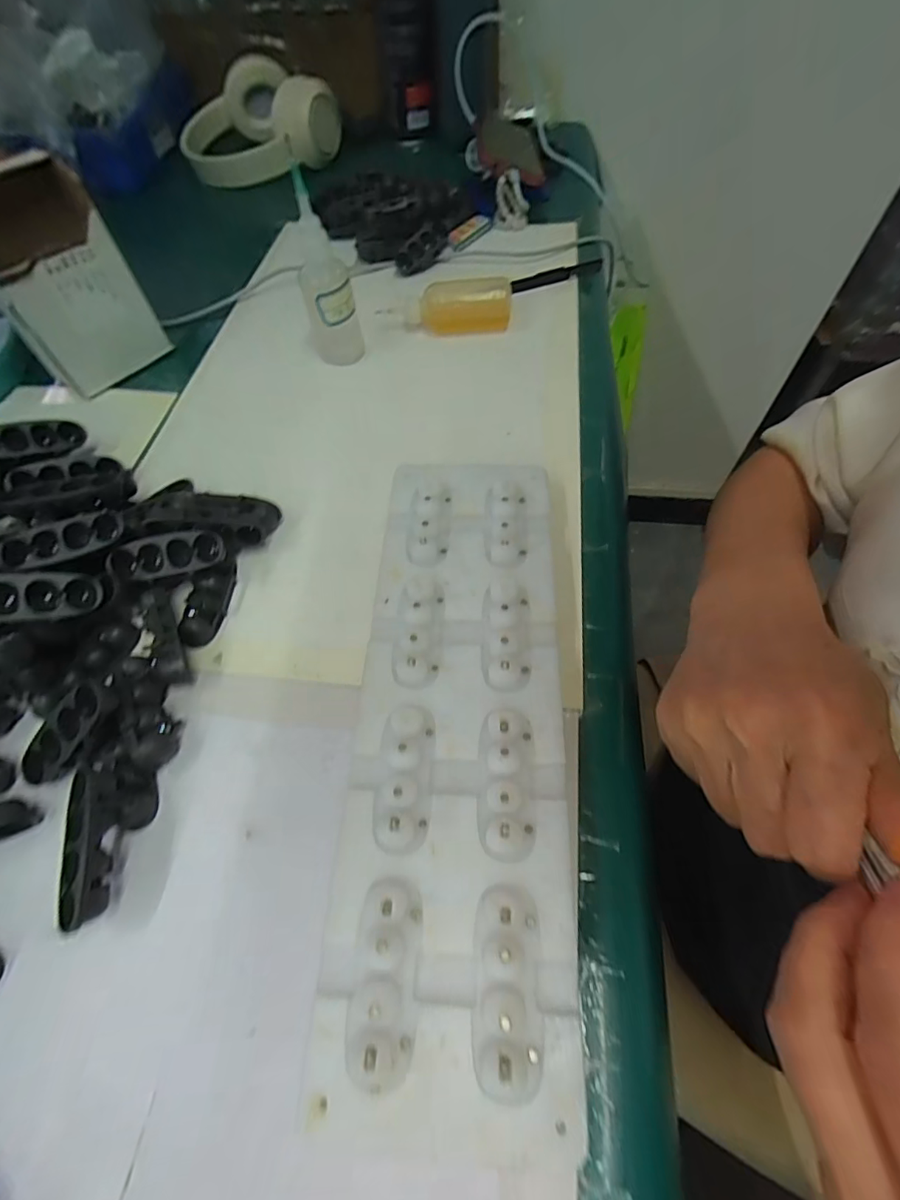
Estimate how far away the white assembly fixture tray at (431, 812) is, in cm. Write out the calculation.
Edge pixels: (448, 467), (444, 1157)
Actual size ≈ 34.4 cm
Size in the image = √((448 - 444)² + (1157 - 467)²) = 690 px
Focal length ≈ 500 px
Distance = focal length × actual size / size in the image = 500 × 34.4 / 690 = 24.9 cm
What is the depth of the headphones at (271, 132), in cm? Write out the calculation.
Edge pixels: (180, 135), (341, 135)
Actual size ≈ 19.1 cm
Size in the image = 341 - 180 = 161 px
Distance = focal length × actual size / size in the image = 500 × 19.1 / 161 = 59.3 cm
